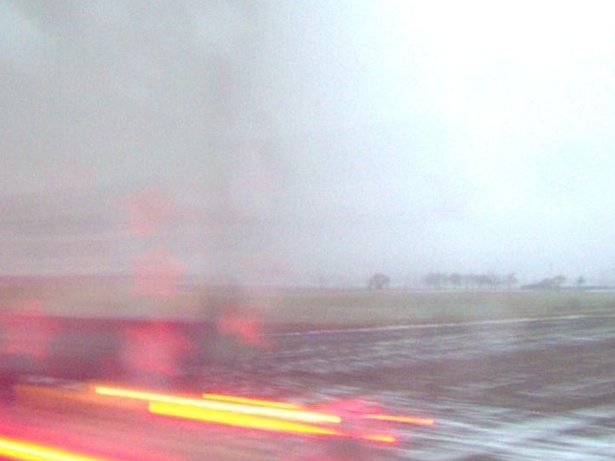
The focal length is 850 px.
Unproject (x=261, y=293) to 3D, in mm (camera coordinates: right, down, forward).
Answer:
(-134, 173, 2386)

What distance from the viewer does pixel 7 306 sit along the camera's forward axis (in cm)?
296

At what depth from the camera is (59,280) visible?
280 cm

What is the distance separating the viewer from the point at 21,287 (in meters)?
2.95

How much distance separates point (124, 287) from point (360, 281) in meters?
0.85

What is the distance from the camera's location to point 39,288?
9.47 ft

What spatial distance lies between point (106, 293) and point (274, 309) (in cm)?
76

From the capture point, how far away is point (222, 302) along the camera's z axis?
2.42 m

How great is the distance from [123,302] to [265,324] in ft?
1.77

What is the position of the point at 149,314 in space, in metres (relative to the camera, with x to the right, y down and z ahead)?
(-0.50, 0.26, 2.64)

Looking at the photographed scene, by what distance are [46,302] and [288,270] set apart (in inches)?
39.5

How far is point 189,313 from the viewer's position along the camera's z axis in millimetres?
2592

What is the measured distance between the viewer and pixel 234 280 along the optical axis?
2.43 m

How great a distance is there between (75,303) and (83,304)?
1.2 inches

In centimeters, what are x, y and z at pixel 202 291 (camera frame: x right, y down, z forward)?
(-32, 17, 248)

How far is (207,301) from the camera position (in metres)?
2.16

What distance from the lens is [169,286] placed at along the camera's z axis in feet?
8.31
